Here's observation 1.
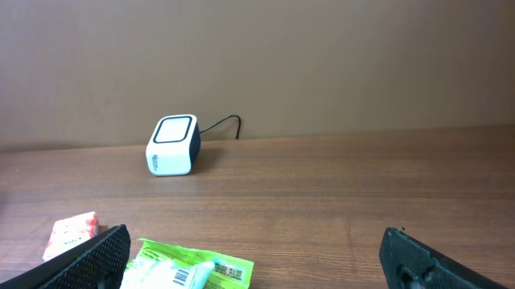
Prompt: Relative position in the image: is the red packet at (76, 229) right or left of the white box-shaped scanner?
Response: left

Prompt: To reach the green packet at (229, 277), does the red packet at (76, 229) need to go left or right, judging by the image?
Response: right

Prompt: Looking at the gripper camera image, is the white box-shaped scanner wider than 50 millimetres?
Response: yes

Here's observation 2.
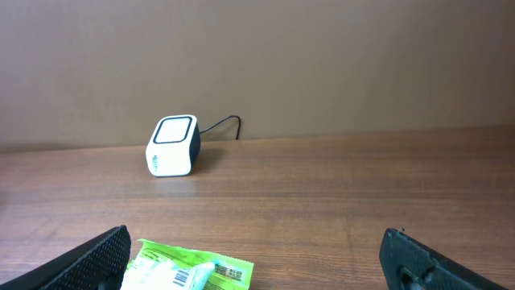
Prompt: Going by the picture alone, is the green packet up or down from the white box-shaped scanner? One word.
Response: down

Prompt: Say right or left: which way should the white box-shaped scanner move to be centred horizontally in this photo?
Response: right

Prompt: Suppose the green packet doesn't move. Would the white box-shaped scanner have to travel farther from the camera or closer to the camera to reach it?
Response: closer

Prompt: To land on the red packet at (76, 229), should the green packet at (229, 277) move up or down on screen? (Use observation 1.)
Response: up

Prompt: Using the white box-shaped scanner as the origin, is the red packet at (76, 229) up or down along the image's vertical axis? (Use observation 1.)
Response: down

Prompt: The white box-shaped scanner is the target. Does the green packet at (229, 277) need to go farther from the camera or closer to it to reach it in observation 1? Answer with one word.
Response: farther

